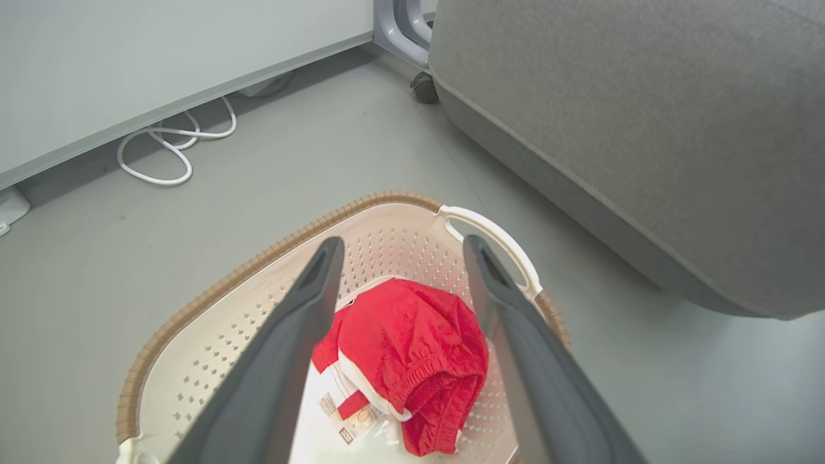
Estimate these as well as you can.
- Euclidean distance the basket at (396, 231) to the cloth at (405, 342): 111 mm
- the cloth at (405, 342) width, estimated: 154 mm
